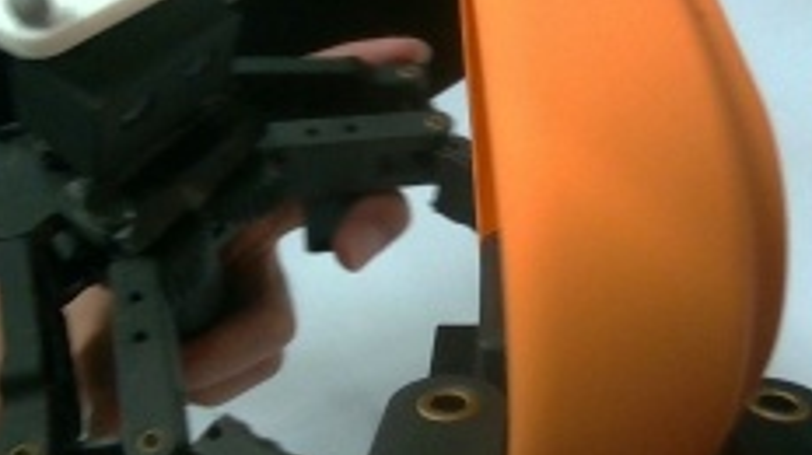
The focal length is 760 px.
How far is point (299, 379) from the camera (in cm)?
38.5
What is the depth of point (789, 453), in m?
0.068
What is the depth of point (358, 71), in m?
0.217
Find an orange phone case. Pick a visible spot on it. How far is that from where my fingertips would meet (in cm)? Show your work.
Where the fingertips would meet: pixel (552, 287), depth ≈ 11.2 cm
Orange phone case: pixel (631, 183), depth ≈ 4.8 cm
Forward = object depth − fingertip depth = 4.8 − 11.2 = -6.4 cm
Right of the fingertips ≈ 0.0 cm
Down from the fingertips ≈ -1.0 cm
Straight-line distance = √(forward² + right² + down²) = √((-6.4)² + 0.0² + (-1.0)²) = 6.5 cm
